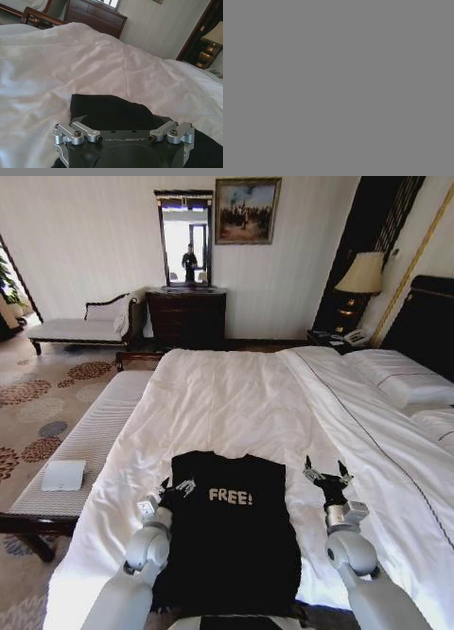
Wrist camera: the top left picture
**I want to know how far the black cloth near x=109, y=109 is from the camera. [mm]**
357

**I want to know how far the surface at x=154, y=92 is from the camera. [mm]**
590

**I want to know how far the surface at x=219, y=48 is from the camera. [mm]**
2239

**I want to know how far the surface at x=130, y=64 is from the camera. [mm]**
812

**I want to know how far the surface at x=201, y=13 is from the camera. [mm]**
3154

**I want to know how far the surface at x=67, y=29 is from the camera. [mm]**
988

